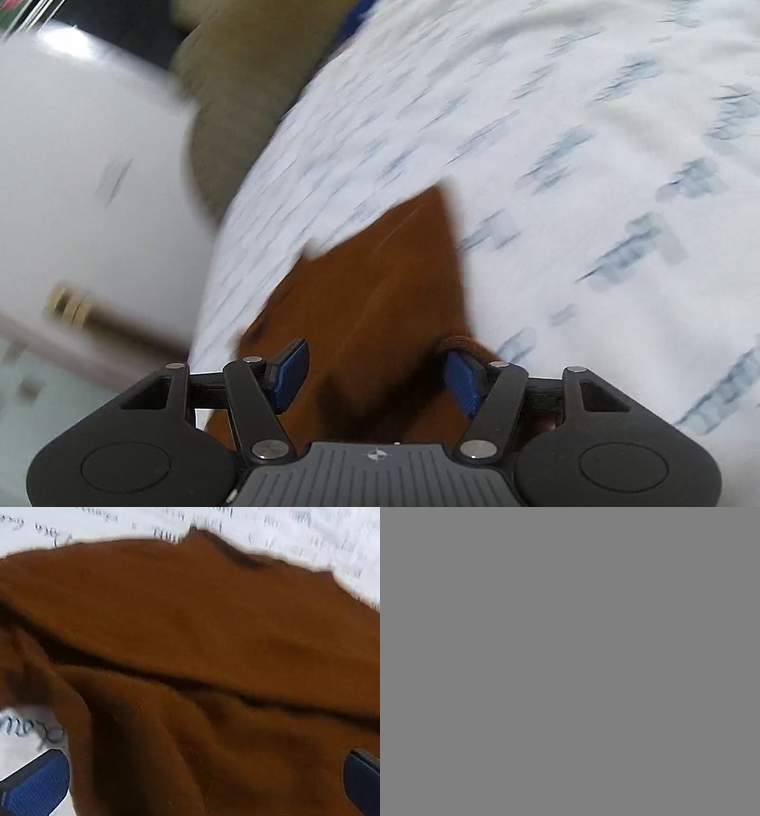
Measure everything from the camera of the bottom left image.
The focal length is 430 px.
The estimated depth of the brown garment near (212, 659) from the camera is 0.279 m.
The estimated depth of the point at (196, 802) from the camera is 0.180 m.
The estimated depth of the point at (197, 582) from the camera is 0.355 m.
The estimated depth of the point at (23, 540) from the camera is 0.324 m.
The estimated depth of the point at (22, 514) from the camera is 0.353 m.
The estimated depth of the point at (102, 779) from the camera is 0.189 m.
